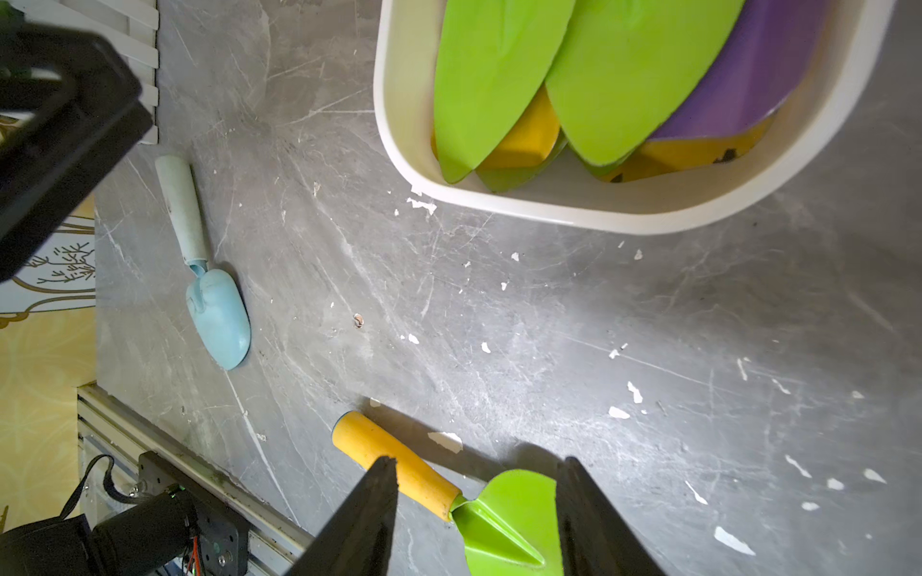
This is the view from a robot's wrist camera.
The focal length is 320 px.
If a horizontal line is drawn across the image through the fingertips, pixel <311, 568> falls below it.
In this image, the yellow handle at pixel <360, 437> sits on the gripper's left.
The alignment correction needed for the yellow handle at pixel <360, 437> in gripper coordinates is 0.076 m to the left and 0.094 m down.
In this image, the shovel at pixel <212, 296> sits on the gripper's left.
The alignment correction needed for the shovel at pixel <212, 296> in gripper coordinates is 0.238 m to the left and 0.050 m down.
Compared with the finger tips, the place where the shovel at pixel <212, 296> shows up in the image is higher.
